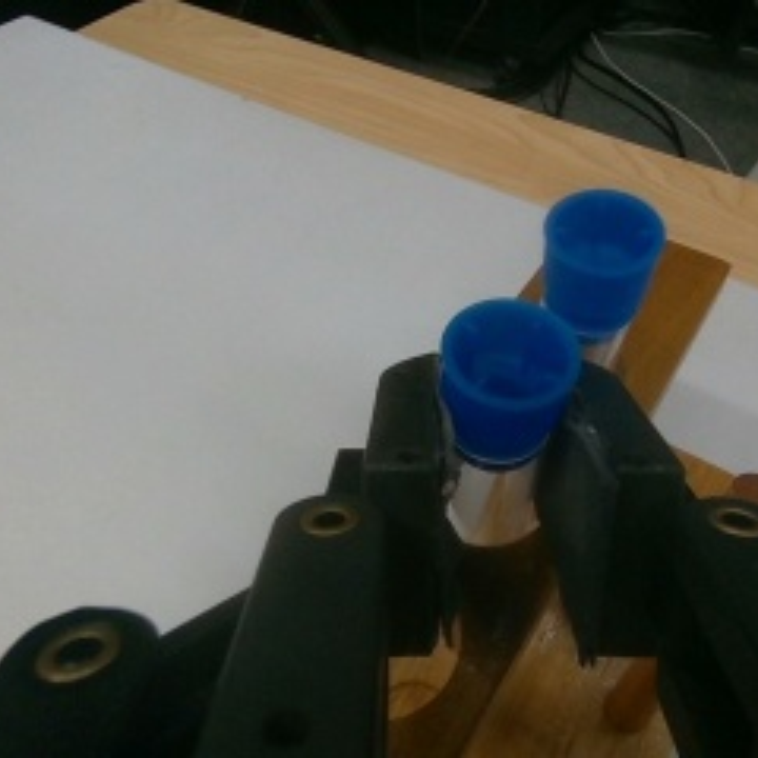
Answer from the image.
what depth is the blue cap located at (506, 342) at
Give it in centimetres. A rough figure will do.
8 cm

